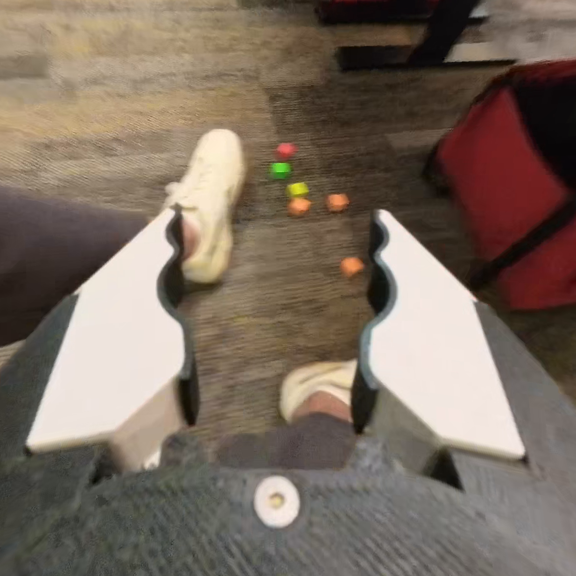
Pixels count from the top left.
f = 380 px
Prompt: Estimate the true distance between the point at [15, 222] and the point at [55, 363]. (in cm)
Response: approximately 24.5 cm

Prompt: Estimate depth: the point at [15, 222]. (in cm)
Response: approximately 25.8 cm

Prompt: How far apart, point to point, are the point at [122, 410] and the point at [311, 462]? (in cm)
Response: approximately 30.5 cm

